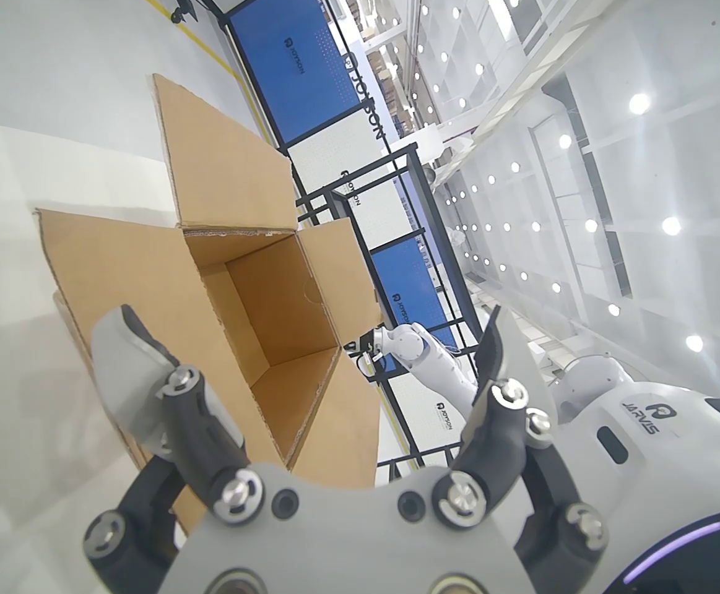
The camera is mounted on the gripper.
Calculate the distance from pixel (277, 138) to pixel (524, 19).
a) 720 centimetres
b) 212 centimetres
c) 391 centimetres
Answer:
c)
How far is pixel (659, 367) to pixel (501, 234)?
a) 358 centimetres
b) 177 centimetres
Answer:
a)
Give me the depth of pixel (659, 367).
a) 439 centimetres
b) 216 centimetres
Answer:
a)
